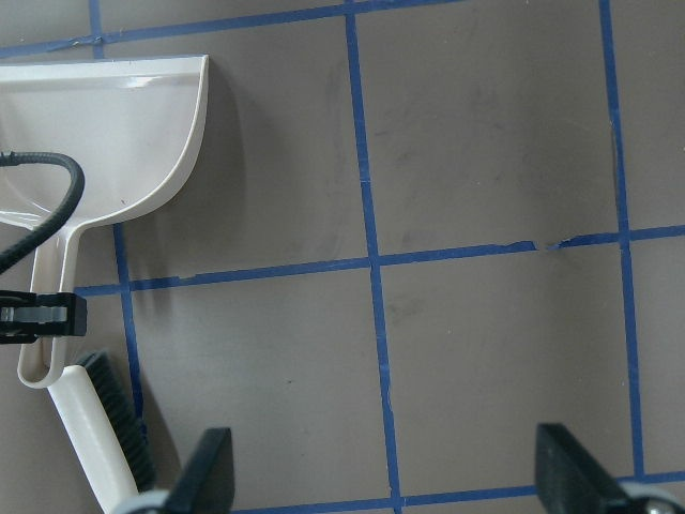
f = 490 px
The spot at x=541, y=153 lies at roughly 0.462 m from the camera.
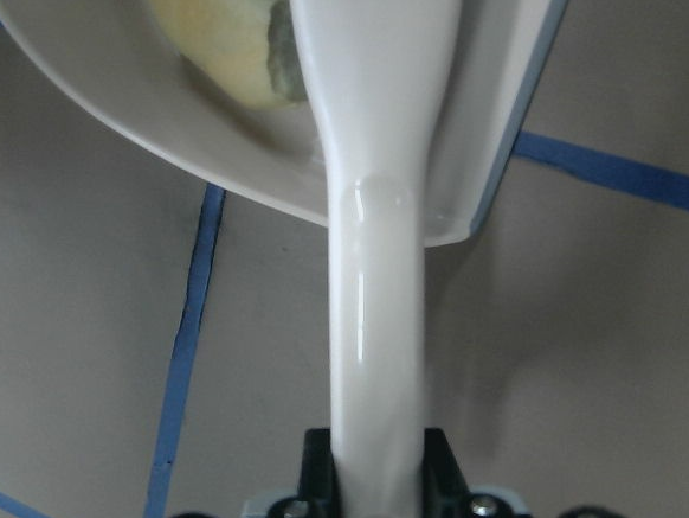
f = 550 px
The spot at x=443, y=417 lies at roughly 0.205 m from the camera.
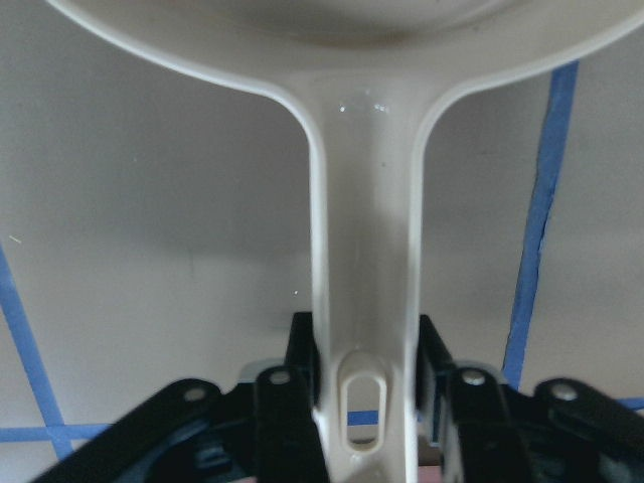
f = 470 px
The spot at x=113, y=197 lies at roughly 0.185 m from the camera.
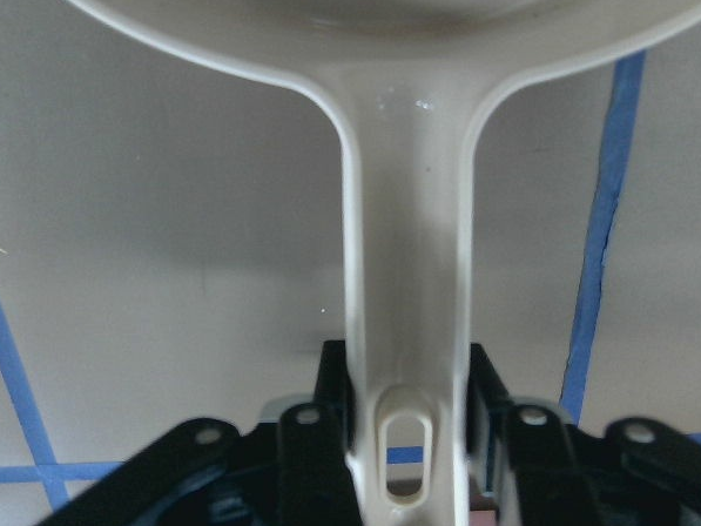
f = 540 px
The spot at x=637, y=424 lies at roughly 0.105 m from the camera.
